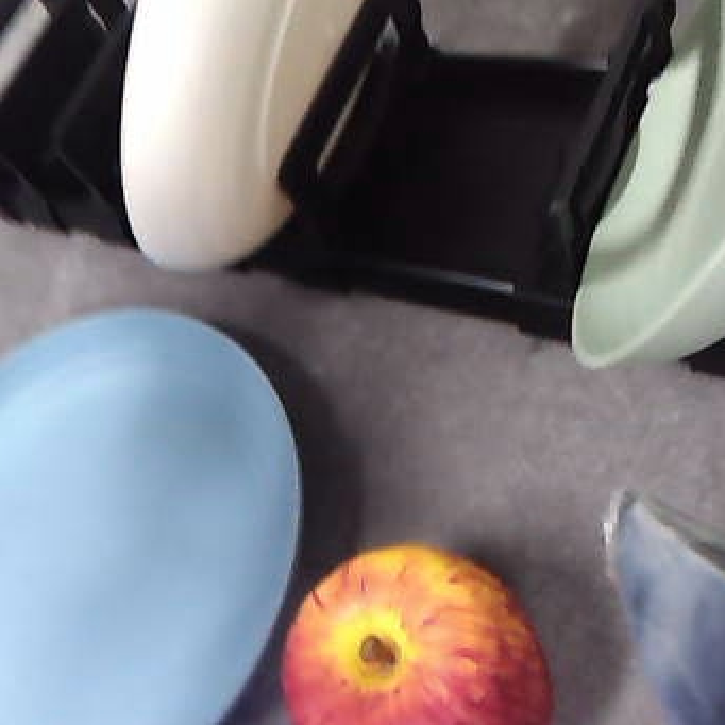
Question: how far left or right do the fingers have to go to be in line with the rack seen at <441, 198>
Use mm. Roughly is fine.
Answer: right 64 millimetres

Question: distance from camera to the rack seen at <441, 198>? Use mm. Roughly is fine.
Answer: 395 millimetres

